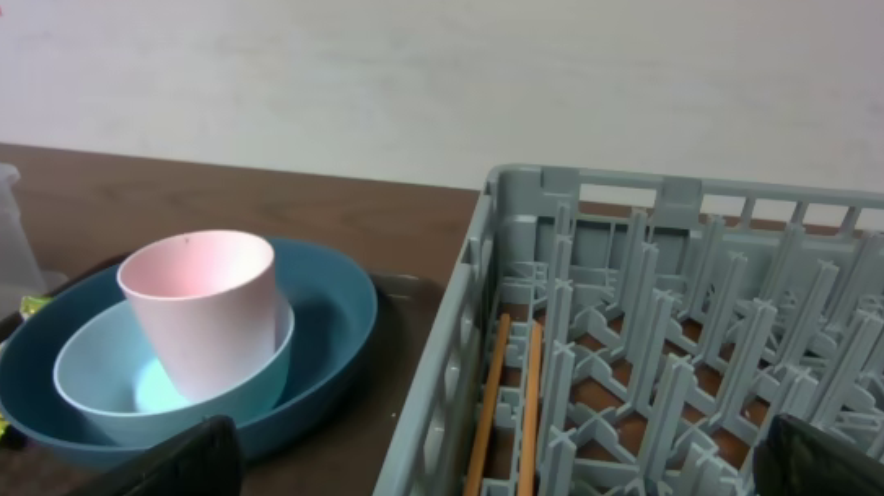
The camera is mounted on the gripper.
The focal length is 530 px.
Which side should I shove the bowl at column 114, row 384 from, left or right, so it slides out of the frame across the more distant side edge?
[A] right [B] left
B
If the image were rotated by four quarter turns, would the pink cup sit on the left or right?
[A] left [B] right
A
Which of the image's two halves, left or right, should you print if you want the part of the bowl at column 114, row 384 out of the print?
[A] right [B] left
A
